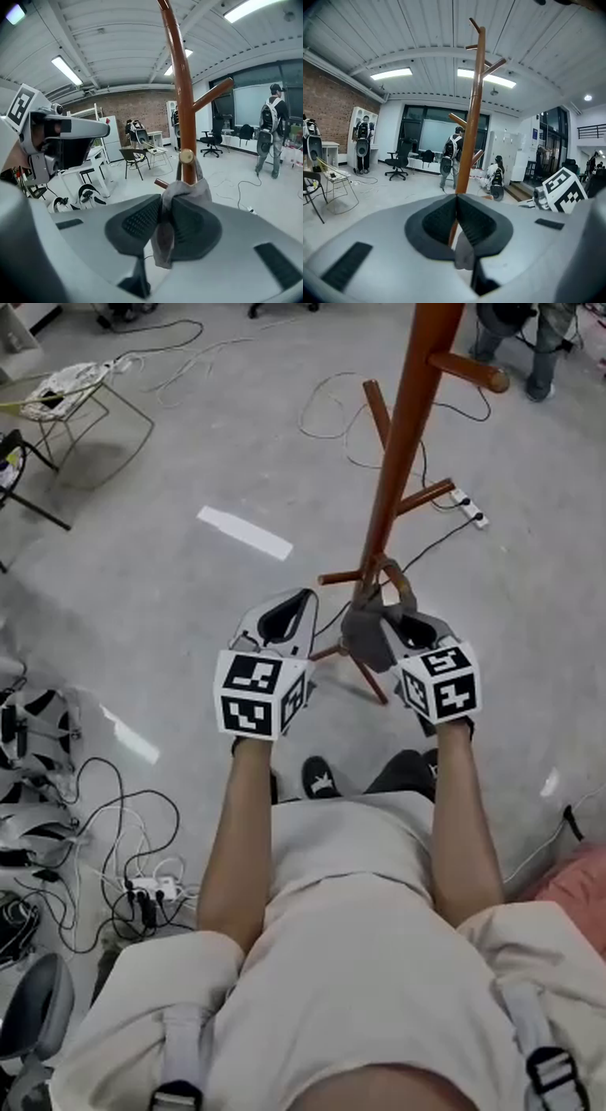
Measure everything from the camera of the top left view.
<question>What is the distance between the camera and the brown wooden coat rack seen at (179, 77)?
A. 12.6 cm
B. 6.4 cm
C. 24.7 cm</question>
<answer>A.</answer>
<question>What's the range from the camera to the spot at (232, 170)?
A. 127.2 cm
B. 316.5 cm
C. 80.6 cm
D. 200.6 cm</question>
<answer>A.</answer>
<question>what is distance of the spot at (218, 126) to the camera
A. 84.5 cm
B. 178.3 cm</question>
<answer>B.</answer>
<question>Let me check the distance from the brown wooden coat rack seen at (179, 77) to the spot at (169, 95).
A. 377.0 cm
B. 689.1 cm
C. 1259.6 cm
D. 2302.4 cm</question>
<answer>A.</answer>
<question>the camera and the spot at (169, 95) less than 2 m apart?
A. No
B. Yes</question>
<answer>A.</answer>
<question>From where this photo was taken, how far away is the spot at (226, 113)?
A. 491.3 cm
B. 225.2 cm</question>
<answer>B.</answer>
